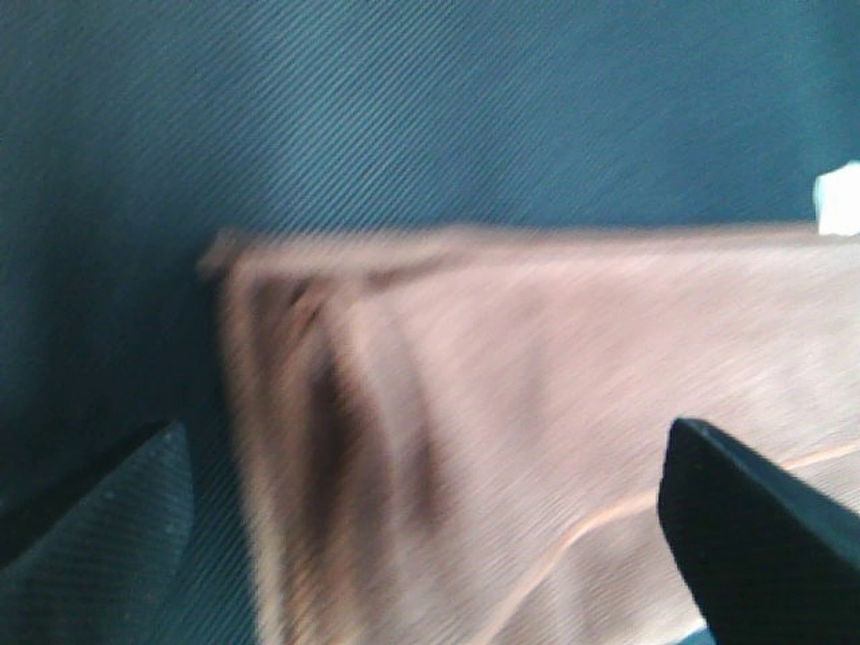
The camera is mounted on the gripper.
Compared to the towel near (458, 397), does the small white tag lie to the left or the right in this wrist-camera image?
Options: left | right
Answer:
right
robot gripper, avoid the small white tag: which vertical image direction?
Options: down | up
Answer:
down
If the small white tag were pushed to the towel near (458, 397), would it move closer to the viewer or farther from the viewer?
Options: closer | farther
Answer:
closer
